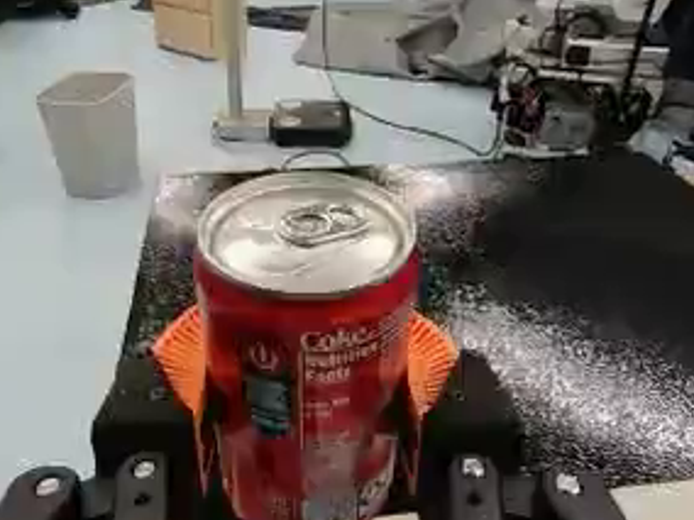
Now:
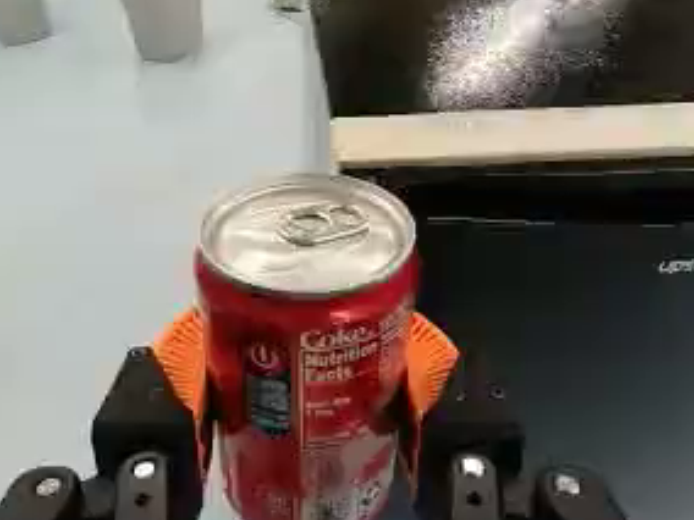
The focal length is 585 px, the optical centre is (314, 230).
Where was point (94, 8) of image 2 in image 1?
[27, 139]
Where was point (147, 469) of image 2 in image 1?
on the gripper
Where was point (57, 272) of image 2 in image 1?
out of view
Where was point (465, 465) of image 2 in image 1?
on the gripper
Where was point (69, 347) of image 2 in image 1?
out of view
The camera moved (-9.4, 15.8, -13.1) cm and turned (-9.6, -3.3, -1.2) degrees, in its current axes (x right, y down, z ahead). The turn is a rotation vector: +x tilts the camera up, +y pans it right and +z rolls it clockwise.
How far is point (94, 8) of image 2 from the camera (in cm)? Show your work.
In image 1: (27, 139)
Lens distortion: small
Without the rotation = (27, 139) rotated by (9.6, 3.3, 1.2) degrees = (60, 33)
Shift in x = 60 − 94 = -34 px
Pixels from centre = 60 − 314 = -254 px
Depth = (focal length × move right − pixels from centre × move ahead) ÷ shift = (585 × (-9.4) − (-254) × (-13.1)) ÷ (-34) = (-5499 − 3327.4) ÷ (-34) = -8826.4 ÷ (-34) = 259.6 cm
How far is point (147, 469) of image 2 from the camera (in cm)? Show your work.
In image 1: it moves with the camera, so can't triangulate
Estimated depth ≈ 12.6 cm
